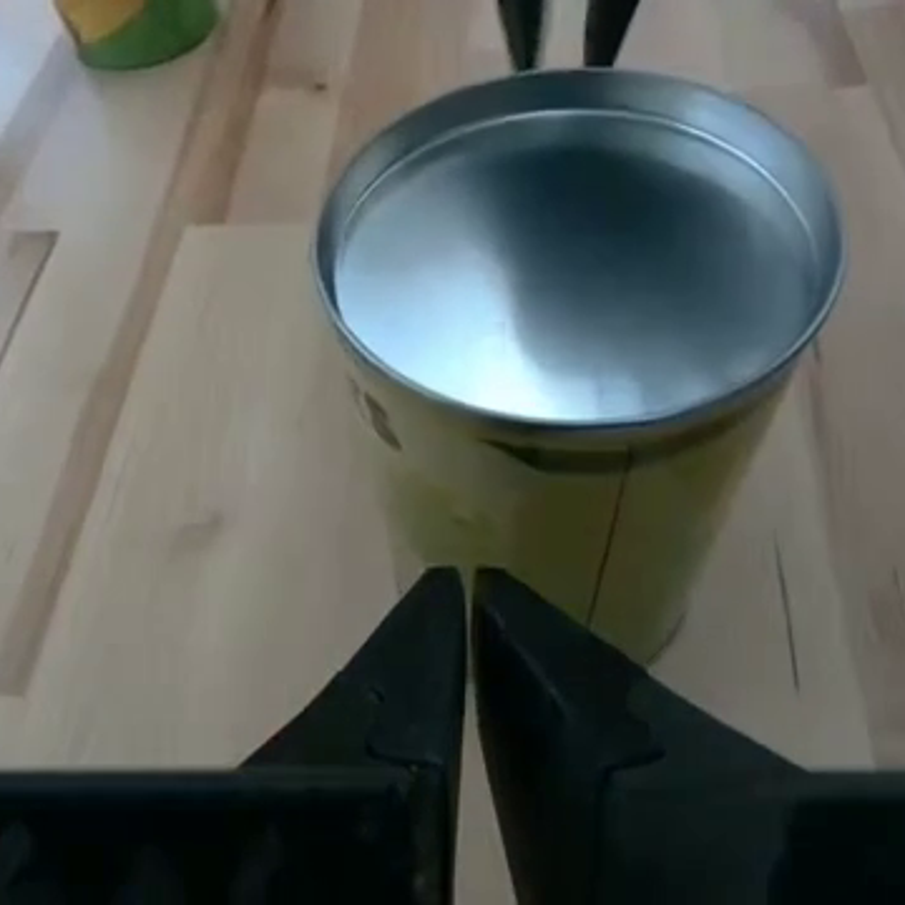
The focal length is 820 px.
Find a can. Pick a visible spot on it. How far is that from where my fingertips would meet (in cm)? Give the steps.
Where the fingertips would meet: pixel (467, 603), depth ≈ 11.0 cm
Can: pixel (576, 250), depth ≈ 10.8 cm
Ahead = object depth - fingertip depth = 10.8 - 11.0 = -0.2 cm
Right of the fingertips ≈ 1.5 cm
Down from the fingertips ≈ -4.7 cm
Straight-line distance = √(ahead² + right² + down²) = √((-0.2)² + 1.5² + (-4.7)²) = 4.9 cm
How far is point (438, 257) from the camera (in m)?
0.110
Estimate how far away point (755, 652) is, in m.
0.169
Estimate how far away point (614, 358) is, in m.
0.098
